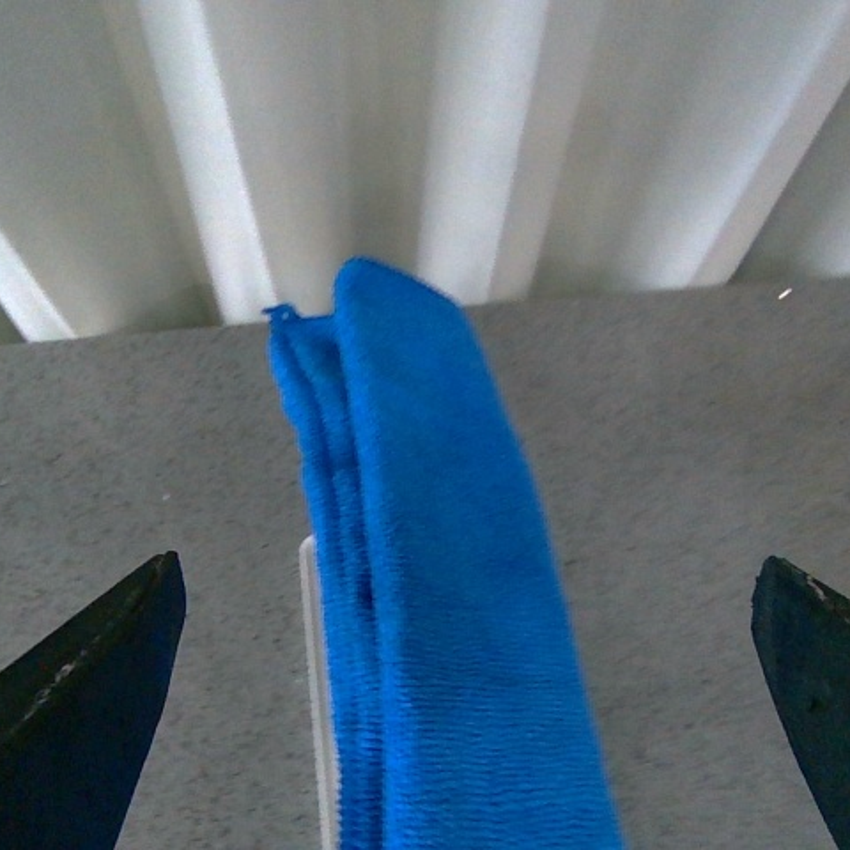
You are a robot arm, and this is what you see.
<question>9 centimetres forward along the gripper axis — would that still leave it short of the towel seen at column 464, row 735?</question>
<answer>Nope.</answer>
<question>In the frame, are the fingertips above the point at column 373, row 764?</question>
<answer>Yep.</answer>
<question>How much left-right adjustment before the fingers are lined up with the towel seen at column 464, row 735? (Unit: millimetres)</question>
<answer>Close to 11 millimetres to the right.</answer>
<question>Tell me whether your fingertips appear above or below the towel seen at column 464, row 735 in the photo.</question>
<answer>In the photo, the fingertips are above the towel seen at column 464, row 735.</answer>
